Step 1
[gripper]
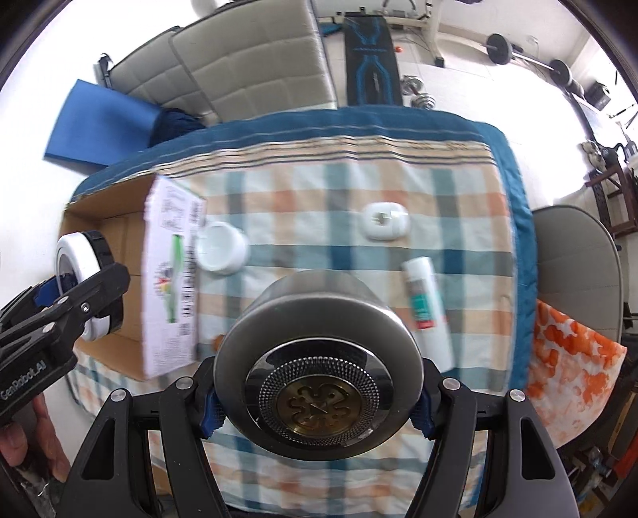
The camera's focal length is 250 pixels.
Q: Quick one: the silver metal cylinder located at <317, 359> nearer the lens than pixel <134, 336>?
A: yes
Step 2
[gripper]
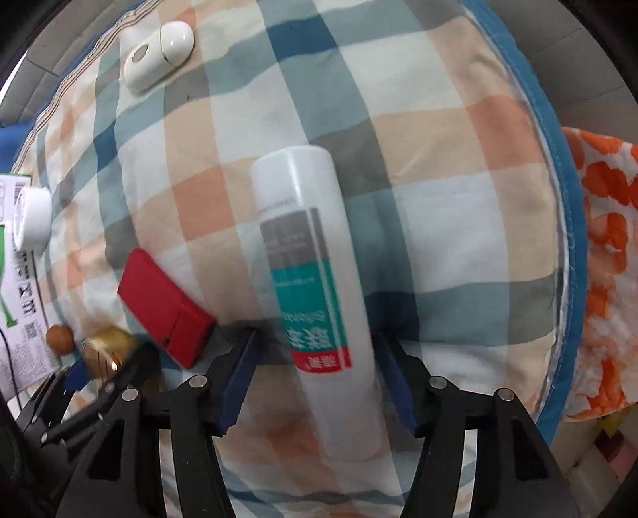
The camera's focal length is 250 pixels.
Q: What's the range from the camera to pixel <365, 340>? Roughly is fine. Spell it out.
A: three inches
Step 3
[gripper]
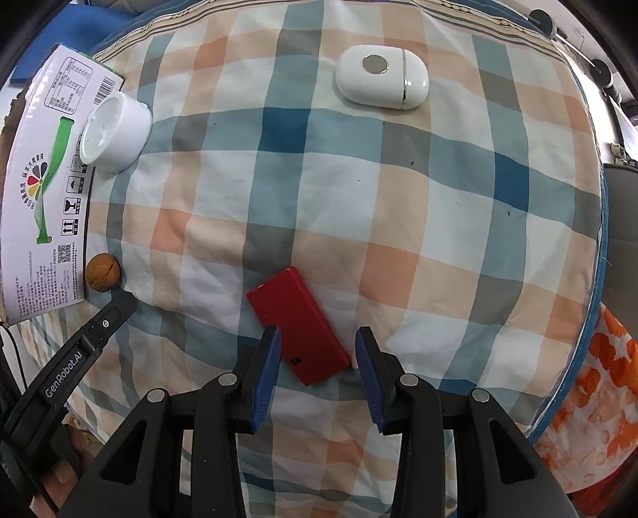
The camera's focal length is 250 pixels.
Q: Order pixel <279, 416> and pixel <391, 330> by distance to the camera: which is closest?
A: pixel <391, 330>
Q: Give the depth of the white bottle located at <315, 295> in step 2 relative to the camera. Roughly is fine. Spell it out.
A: three inches
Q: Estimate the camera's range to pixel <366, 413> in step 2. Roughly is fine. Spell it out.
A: three inches
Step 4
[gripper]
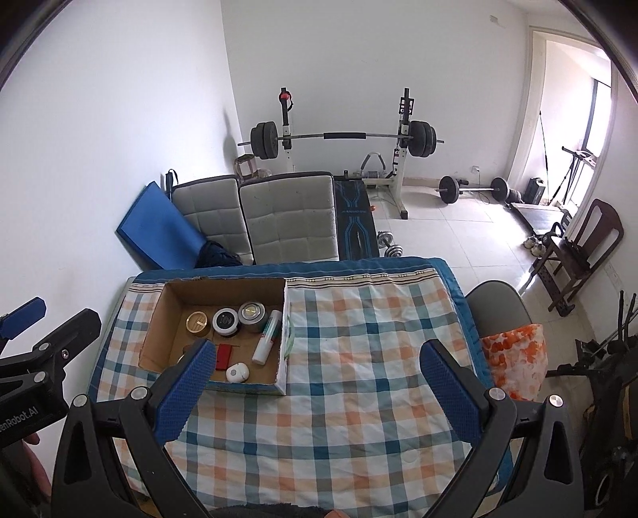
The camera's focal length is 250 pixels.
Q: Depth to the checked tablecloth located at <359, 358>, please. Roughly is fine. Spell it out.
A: twenty-one inches
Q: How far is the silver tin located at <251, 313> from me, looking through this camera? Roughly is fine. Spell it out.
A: twenty-two inches
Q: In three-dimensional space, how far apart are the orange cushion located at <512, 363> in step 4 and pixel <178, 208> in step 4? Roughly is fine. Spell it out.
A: fifty-six inches
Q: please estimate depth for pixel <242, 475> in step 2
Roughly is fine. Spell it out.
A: five inches
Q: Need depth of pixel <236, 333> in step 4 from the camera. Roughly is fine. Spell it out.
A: twenty-three inches
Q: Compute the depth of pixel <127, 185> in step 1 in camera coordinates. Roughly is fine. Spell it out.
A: ten inches
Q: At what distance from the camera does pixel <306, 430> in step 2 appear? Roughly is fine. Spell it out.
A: five inches
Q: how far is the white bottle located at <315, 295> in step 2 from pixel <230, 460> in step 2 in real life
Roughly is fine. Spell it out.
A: six inches
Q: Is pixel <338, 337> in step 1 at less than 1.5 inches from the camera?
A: no
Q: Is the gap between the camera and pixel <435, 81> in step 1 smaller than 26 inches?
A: no
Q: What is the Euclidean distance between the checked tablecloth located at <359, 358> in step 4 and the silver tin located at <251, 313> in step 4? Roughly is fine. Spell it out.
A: eleven inches
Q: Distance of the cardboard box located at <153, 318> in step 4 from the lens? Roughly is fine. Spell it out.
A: nineteen inches
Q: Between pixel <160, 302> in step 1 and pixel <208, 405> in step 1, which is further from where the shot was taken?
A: pixel <160, 302> in step 1
